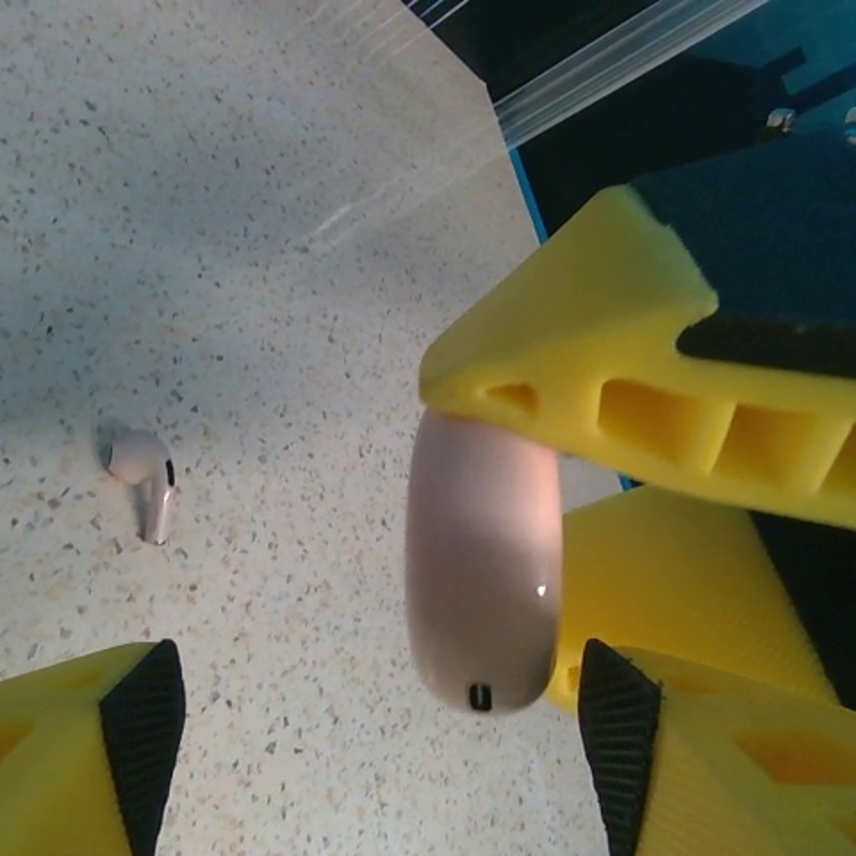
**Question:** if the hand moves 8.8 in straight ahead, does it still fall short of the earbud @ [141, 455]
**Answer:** Nope.

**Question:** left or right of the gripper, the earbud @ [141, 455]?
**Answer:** left

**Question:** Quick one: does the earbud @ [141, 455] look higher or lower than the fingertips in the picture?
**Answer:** Higher.

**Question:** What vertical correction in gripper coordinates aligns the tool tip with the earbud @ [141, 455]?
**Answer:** Down: 0.9 in.

